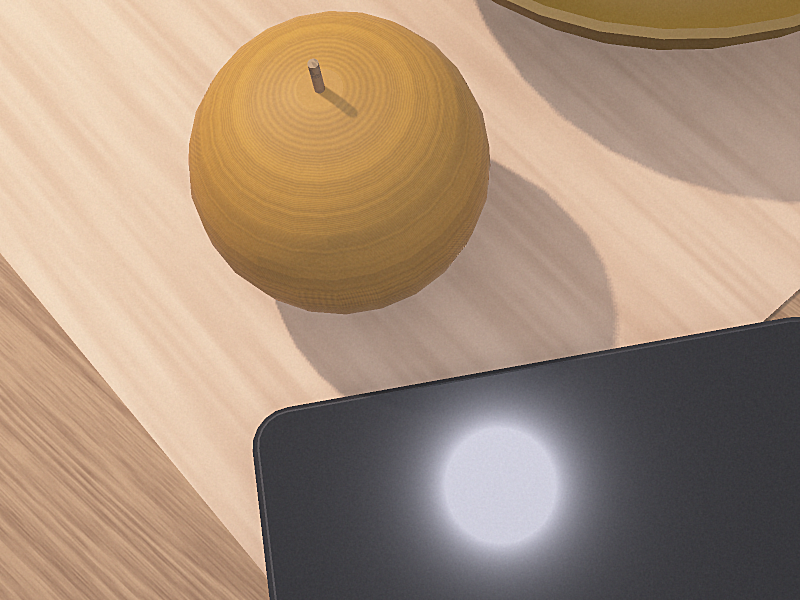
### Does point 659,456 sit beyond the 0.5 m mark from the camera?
Nope

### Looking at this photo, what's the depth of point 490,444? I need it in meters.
0.322

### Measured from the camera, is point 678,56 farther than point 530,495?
Yep

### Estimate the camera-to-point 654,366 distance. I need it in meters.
0.326

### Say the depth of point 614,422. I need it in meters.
0.321

